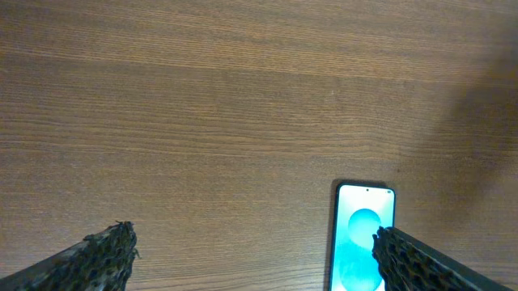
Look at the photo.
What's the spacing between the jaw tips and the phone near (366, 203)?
About 26.6 centimeters
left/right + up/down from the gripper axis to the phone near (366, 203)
13.2 centimeters to the right, then 13.3 centimeters down
